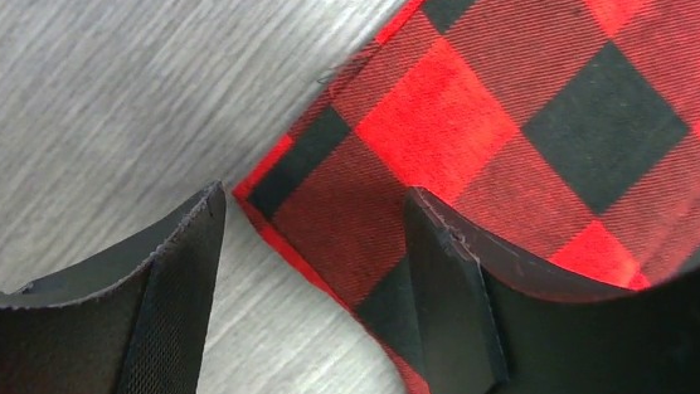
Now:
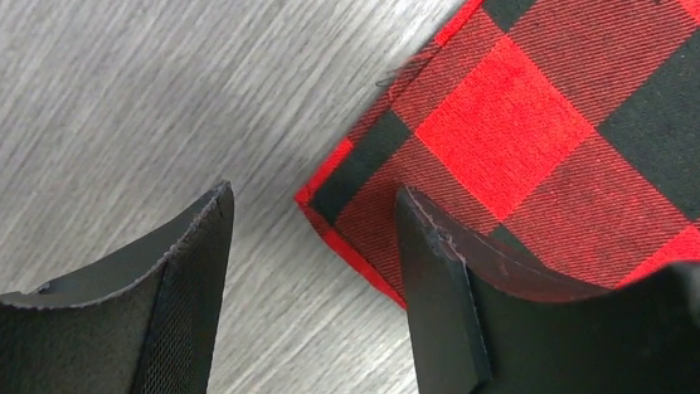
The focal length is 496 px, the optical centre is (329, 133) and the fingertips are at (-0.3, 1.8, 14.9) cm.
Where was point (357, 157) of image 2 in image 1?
[297, 153]
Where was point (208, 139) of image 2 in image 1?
[126, 120]
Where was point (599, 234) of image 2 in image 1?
[519, 229]
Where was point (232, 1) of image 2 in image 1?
out of view
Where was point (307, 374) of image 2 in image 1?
[224, 365]
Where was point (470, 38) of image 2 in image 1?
[409, 38]
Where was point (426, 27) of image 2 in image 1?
[356, 19]
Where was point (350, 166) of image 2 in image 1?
[290, 162]
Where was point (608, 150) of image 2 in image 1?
[530, 149]
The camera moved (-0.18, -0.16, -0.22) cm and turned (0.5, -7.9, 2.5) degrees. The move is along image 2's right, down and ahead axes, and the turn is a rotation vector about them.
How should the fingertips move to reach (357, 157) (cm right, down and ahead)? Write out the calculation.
In image 1: (297, 153)
Lens distortion: small
With the camera's turn undone = (297, 153) rotated by (-0.5, 7.9, -2.5) degrees = (366, 157)
Shift in x = 366 - 357 = 9 px, too small to triangulate
Estimated depth ≈ 15.4 cm
Right of the camera = (x - centre x) · depth / focal length = (357 - 329) · 15.4 / 496 = 0.9 cm
Down from the camera = (y - centre y) · depth / focal length = (157 - 133) · 15.4 / 496 = 0.7 cm
From the fingertips = (right, down, depth) - fingertips = (0.9, 0.7, 15.4) - (-0.3, 1.8, 14.9) = (1.2, -1.1, 0.5) cm
If I closed now, would that point be between the fingertips? maybe
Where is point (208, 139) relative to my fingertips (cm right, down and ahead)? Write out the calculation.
In image 1: (126, 120)
Lens distortion: small
With the camera's turn undone = (126, 120) rotated by (-0.5, 7.9, -2.5) degrees = (202, 132)
Shift in y = 132 - 139 = -7 px, too small to triangulate
Estimated depth ≈ 15.8 cm
Right of the camera = (x - centre x) · depth / focal length = (208 - 329) · 15.8 / 496 = -3.9 cm
Down from the camera = (y - centre y) · depth / focal length = (139 - 133) · 15.8 / 496 = 0.2 cm
From the fingertips = (right, down, depth) - fingertips = (-3.9, 0.2, 15.8) - (-0.3, 1.8, 14.9) = (-3.6, -1.6, 0.9) cm
If I closed now, would that point be between the fingertips? no
